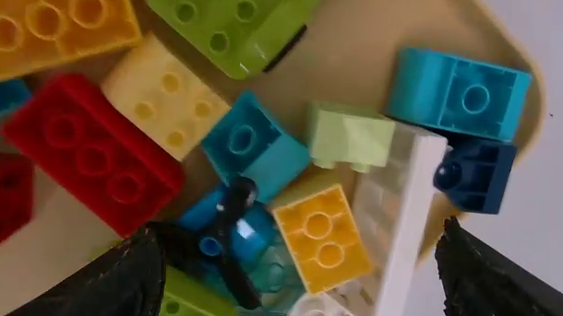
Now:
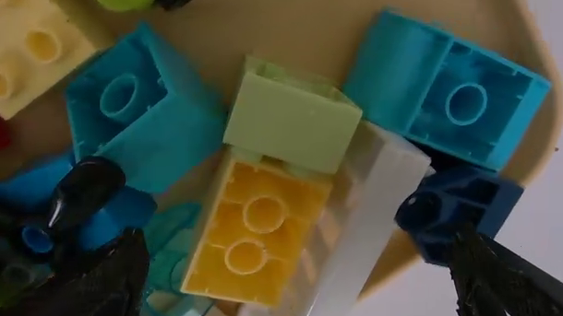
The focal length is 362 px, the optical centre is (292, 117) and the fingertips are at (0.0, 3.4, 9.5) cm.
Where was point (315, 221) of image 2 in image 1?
[378, 201]
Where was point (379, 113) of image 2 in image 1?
[418, 115]
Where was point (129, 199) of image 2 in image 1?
[256, 212]
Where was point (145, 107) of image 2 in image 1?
[265, 144]
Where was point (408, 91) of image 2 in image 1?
[434, 97]
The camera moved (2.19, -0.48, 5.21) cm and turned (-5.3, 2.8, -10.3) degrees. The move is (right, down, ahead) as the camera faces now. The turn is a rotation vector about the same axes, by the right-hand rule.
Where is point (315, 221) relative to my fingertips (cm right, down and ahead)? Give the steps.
Same point in image 1: (378, 201)
Lens distortion: small
Corrected for the turn = (378, 201) rotated by (5.3, -2.8, 10.3) degrees = (345, 178)
Parallax in y = 178 - 221 = -43 px
Pixels from centre = 178 - 117 = 61 px
Depth = (focal length · move down - pixels from centre · move ahead) / parallax = (362 · (-0.48) - 61 · 5.21) / (-43) = (-173.76 - 317.81) / (-43) = -491.57 / (-43) = 11.4 cm
Right of the camera = (x - centre x) · depth / focal length = (315 - 292) · 11.4 / 362 = 0.7 cm
Down from the camera = (y - centre y) · depth / focal length = (221 - 117) · 11.4 / 362 = 3.3 cm
From the fingertips = (right, down, depth) - fingertips = (0.7, 3.3, 11.4) - (0.0, 3.4, 9.5) = (0.7, -0.1, 1.9) cm
Between the fingers? no
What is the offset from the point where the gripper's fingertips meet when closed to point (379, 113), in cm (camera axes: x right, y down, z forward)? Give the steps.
Same point in image 1: (418, 115)
Lens distortion: small, but the shift is too small to rely on once the turn is undone
Depth by eye ≈ 10.9 cm
Right of the camera = (x - centre x) · depth / focal length = (379 - 292) · 10.9 / 362 = 2.6 cm
Down from the camera = (y - centre y) · depth / focal length = (113 - 117) · 10.9 / 362 = -0.1 cm
From the fingertips = (right, down, depth) - fingertips = (2.6, -0.1, 10.9) - (0.0, 3.4, 9.5) = (2.6, -3.5, 1.4) cm
Between the fingers? no
